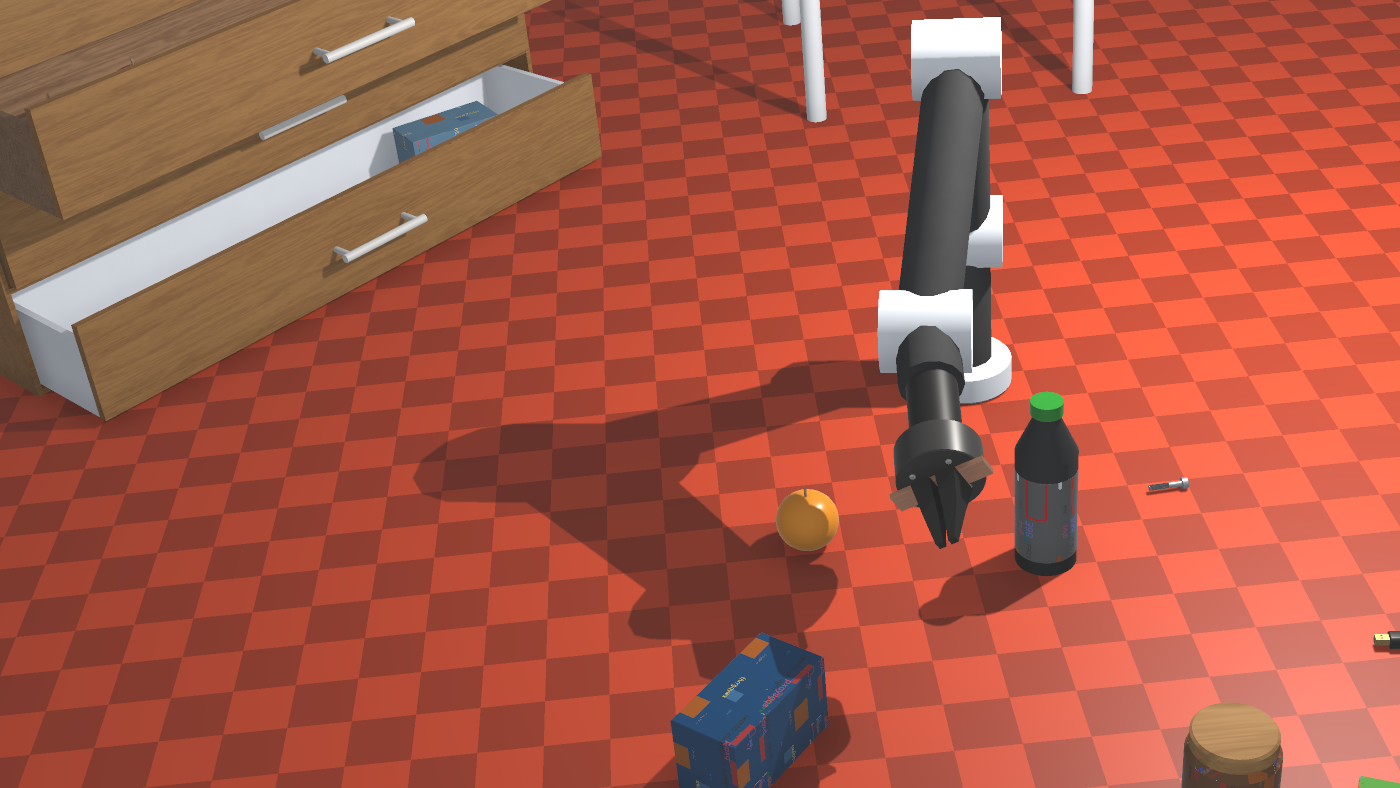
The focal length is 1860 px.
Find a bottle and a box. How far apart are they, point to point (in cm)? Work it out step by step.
Bottle: at (1046, 490), depth ≈ 168.1 cm
Box: at (752, 718), depth ≈ 149.4 cm
Gap across the image ≈ 32.2 cm
Depth gap = 168.1 - 149.4 = 18.7 cm
Distance = √(gap across the image² + depth gap²) = √(32.2² + 18.7²) = 37.2 cm
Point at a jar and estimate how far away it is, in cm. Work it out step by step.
Location: (1232, 748)
Edge pixels: (1184, 745), (1280, 745)
Apparent span = 1280 - 1184 = 96 px
Real span ≈ 6.7 cm
Distance = focal length · real span / apparent span = 1860 · 6.7 / 96 = 129.8 cm
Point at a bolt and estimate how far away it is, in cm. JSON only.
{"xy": [1180, 483], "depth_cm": 182.4}
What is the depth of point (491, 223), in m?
2.461
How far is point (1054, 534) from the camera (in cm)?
170.8
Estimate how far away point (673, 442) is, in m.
1.980
